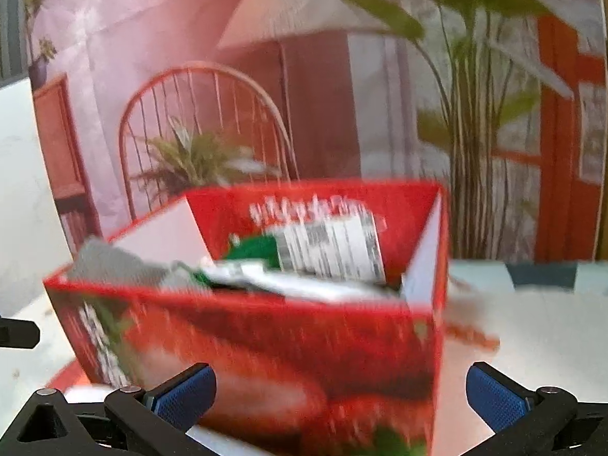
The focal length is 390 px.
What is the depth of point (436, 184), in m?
0.365
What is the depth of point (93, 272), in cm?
27.2
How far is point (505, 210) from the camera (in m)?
0.566
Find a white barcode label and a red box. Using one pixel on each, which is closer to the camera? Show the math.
White barcode label: pixel (340, 247), depth ≈ 42.1 cm
Red box: pixel (312, 378), depth ≈ 20.7 cm
Compare the depths: 20.7 < 42.1
Answer: red box
